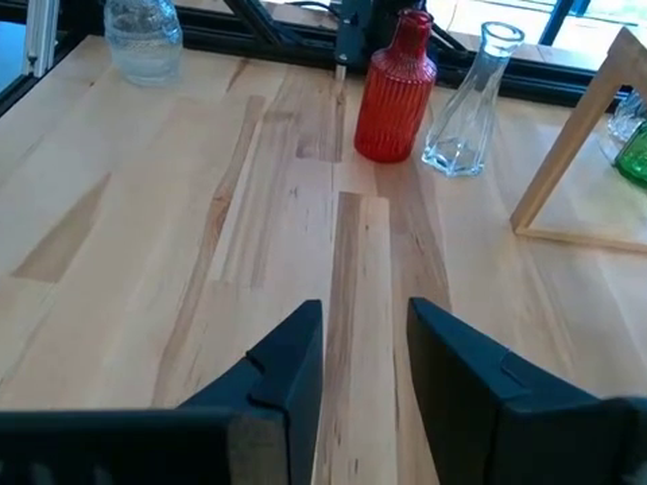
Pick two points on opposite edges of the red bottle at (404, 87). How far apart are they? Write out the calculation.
Real span ≈ 5.4 cm
Edge pixels: (367, 77), (427, 94)
Span in the image = √((427 − 367)² + (94 − 77)²) = 62 px
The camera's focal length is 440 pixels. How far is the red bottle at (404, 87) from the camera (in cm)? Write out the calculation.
Distance from the camera = focal length × real span / span in the image = 440 × 5.4 / 62 = 38.3 cm
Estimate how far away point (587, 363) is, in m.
0.30
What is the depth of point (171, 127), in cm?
42.1
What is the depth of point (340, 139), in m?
0.44
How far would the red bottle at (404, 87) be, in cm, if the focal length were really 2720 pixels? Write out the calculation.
Distance from the camera = focal length × real span / span in the image = 2720 × 5.4 / 62 = 236.9 cm
